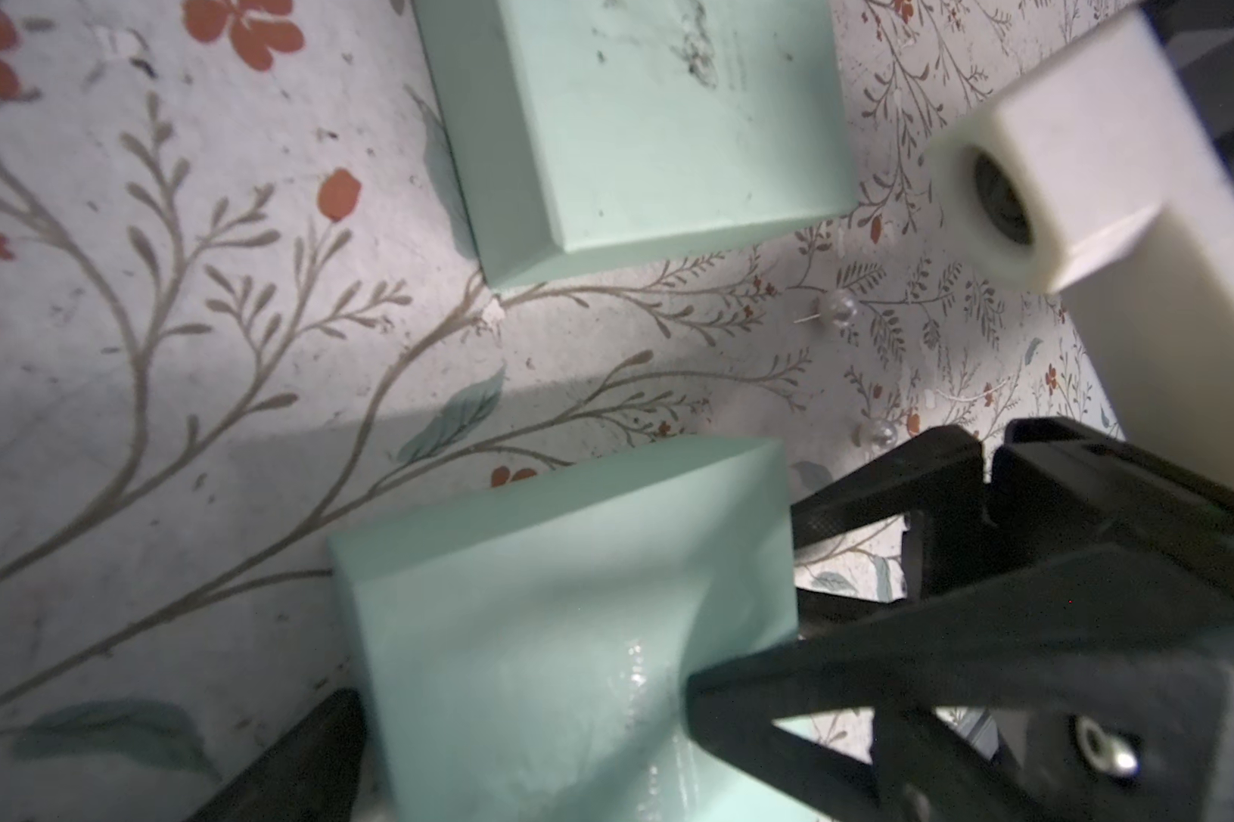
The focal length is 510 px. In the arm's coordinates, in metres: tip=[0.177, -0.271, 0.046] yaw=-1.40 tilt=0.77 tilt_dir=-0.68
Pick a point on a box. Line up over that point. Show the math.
Box: at (557, 600)
Spot straight below the gripper: (532, 652)
Offset right in the image ≈ -0.015 m (as if seen from straight overhead; perspective puts the point's pixel right of the landing spot)
Offset up in the image ≈ 0.024 m
Image right, in the arm's axes = (cos(yaw), sin(yaw)) = (cos(-1.40), sin(-1.40)) = (0.170, -0.985)
Image up, in the arm's axes = (-sin(yaw), cos(yaw)) = (0.985, 0.170)
Move = offset right × image right + offset up × image up = -0.015 × (0.170, -0.985) + 0.024 × (0.985, 0.170) = (0.021, 0.019) m
Goal = tip + move = (0.177, -0.271) + (0.021, 0.019) = (0.198, -0.252) m
Distance to move = √(0.021² + 0.019²) = 0.028 m
Lined up to begin with (within 0.02 m)? 0.028 ≥ 0.02, so no
